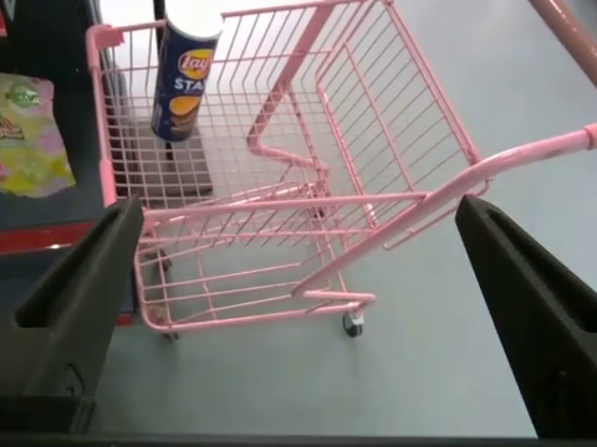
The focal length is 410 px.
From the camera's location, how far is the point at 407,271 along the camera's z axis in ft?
4.383

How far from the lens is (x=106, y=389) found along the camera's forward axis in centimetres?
96.3

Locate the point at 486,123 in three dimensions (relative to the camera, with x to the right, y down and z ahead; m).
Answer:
(0.797, -0.427, 1.814)

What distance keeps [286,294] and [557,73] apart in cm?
184.4

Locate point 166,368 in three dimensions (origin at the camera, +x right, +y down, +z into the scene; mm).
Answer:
(-341, 372, 1017)

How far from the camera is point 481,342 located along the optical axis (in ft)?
4.289

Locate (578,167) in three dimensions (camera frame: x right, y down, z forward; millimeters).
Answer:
(1186, -241, 1841)

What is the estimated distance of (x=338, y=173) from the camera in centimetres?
141.9

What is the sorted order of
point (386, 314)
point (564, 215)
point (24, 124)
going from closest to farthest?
1. point (24, 124)
2. point (386, 314)
3. point (564, 215)

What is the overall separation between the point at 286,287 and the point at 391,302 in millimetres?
332

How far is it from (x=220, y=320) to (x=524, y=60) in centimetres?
197.1

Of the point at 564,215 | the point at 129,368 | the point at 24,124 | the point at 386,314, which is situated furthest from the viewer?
the point at 564,215

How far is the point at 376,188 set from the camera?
1.479 meters

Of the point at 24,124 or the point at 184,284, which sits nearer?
the point at 24,124

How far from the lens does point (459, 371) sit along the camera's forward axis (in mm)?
1236

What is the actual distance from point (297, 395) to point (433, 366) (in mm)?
420

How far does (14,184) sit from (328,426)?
3.002ft

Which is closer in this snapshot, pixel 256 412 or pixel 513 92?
pixel 256 412

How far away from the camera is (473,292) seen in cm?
137.3

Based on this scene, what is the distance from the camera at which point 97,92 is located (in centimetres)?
48.4

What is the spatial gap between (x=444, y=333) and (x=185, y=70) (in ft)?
3.638

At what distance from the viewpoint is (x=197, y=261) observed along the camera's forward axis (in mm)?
1152

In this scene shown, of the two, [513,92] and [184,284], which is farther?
[513,92]
